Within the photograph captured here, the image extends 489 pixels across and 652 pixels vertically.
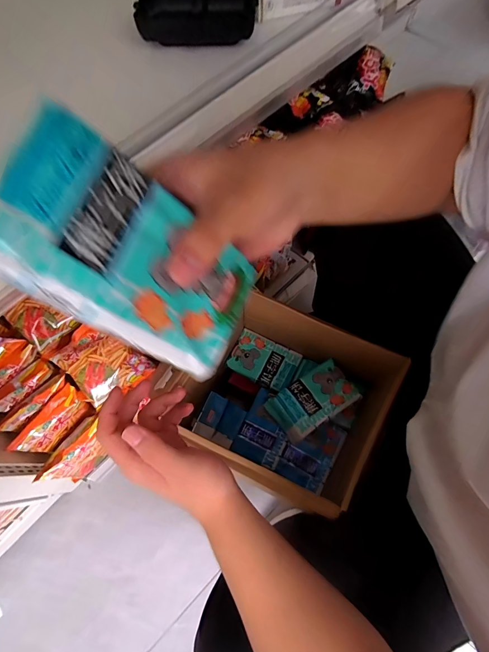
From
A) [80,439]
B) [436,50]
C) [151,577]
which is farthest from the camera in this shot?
[436,50]

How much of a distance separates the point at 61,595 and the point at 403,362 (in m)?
0.83

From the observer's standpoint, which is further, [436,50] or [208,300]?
[436,50]

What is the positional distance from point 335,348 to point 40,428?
0.53m

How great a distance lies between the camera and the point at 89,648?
60.8cm

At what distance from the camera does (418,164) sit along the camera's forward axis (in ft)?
1.06

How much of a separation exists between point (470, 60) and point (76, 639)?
1895 millimetres

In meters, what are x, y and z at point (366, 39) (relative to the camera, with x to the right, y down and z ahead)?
(0.136, -0.318, 0.413)

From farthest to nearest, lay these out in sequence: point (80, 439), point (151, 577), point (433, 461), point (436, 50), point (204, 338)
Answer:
point (436, 50)
point (151, 577)
point (80, 439)
point (433, 461)
point (204, 338)

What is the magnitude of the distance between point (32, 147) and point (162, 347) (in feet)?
0.36

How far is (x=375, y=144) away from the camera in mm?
300

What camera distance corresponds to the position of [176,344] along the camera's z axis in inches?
7.39

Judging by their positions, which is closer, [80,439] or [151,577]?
[80,439]

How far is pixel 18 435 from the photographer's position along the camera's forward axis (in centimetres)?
53.6

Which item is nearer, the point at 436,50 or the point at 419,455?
the point at 419,455

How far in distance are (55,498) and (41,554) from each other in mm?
152

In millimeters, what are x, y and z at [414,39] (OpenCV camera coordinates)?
(511, -854, 1116)

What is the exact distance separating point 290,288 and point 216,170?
0.64 meters

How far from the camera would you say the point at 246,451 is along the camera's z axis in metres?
0.57

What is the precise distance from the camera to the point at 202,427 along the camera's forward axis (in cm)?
58.7

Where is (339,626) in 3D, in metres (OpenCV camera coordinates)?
(0.083, 0.265, 0.272)

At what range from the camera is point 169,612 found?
0.64m

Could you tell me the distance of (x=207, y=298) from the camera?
0.20 metres
